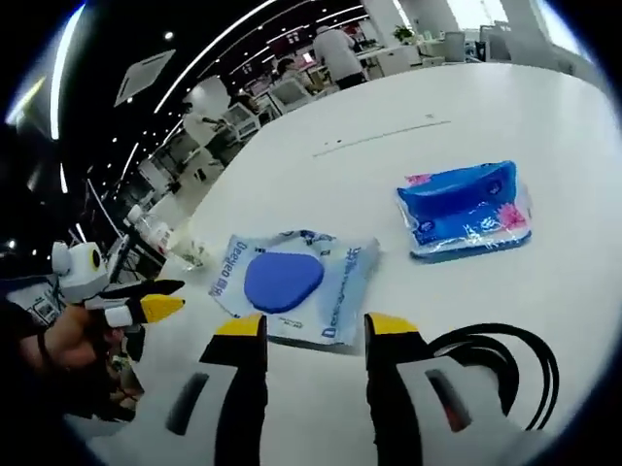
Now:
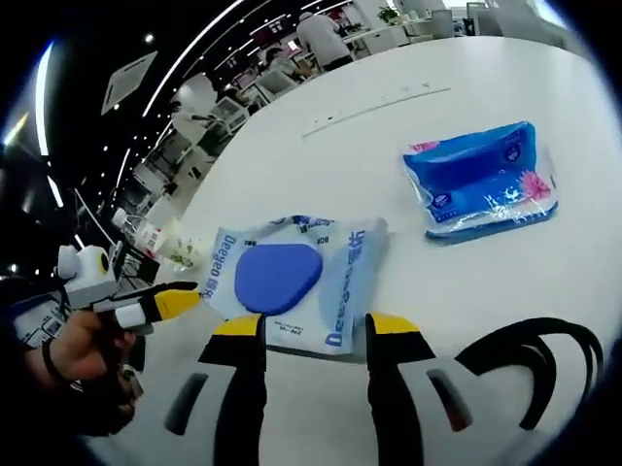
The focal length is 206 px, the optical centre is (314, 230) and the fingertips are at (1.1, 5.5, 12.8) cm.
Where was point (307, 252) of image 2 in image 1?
[311, 262]
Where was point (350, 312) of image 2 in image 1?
[343, 311]
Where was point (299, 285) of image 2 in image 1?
[302, 289]
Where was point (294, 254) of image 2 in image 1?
[299, 263]
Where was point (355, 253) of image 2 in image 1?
[351, 265]
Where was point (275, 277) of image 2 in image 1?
[282, 280]
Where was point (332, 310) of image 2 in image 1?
[329, 309]
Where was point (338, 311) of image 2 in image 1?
[334, 310]
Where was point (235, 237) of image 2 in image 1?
[246, 244]
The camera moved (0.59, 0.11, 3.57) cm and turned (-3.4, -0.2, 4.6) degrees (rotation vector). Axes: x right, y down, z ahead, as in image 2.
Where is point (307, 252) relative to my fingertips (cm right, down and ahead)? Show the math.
Same point in image 1: (311, 262)
Lens distortion: small
With the camera's turn undone = (311, 262) rotated by (3.4, 0.2, -4.6) degrees = (314, 250)
Parallax in x = 314 - 307 = 7 px, too small to triangulate
Estimated depth: about 18.1 cm
Right of the camera = (x - centre x) * depth / focal length = (307 - 314) * 18.1 / 206 = -0.6 cm
Down from the camera = (y - centre y) * depth / focal length = (252 - 230) * 18.1 / 206 = 1.9 cm
Offset = (right, down, depth) - fingertips = (-0.6, 1.9, 18.1) - (1.1, 5.5, 12.8) = (-1.7, -3.6, 5.3) cm
Would closing now pinch that exact spot? no
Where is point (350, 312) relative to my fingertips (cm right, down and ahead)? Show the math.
Same point in image 1: (343, 311)
Lens distortion: small
With the camera's turn undone = (343, 311) rotated by (3.4, 0.2, -4.6) degrees = (349, 295)
Parallax in y = 295 - 312 = -17 px
Pixels from centre = 295 - 230 = 65 px
Depth = (focal length * move down - pixels from centre * move ahead) / parallax = (206 * 0.11 - 65 * 3.57) / (-17) = (22.66 - 232.05) / (-17) = -209.39 / (-17) = 12.3 cm
Right of the camera: about 2.3 cm
Down from the camera: about 5.3 cm
Offset = (right, down, depth) - fingertips = (2.3, 5.3, 12.3) - (1.1, 5.5, 12.8) = (1.2, -0.2, -0.5) cm
Would closing now pinch that exact spot? yes
